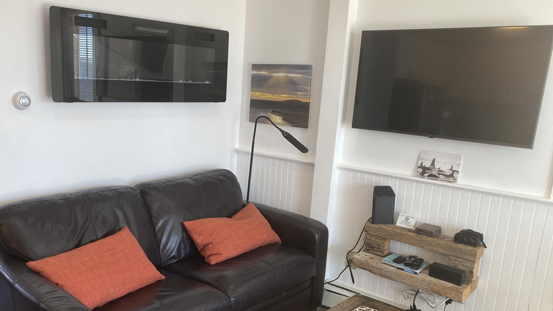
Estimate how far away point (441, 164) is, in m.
2.69
